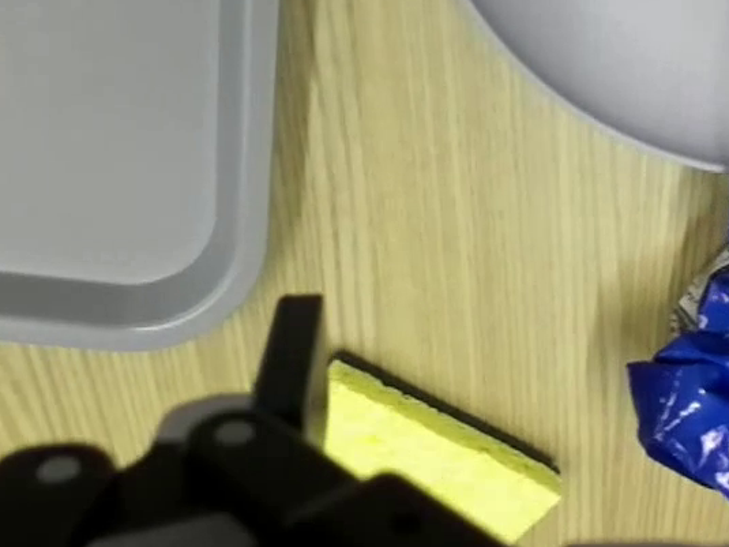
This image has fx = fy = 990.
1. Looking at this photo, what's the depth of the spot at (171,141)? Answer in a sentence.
Looking through the camera, the spot at (171,141) is about 33.3 centimetres away.
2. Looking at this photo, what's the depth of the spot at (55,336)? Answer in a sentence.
Looking through the camera, the spot at (55,336) is about 36.6 centimetres away.
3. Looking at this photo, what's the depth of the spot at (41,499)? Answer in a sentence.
Looking through the camera, the spot at (41,499) is about 10.3 centimetres away.
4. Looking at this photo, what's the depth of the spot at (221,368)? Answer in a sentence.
Looking through the camera, the spot at (221,368) is about 39.5 centimetres away.
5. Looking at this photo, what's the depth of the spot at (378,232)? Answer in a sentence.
Looking through the camera, the spot at (378,232) is about 35.4 centimetres away.
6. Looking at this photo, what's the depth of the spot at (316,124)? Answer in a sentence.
Looking through the camera, the spot at (316,124) is about 32.9 centimetres away.
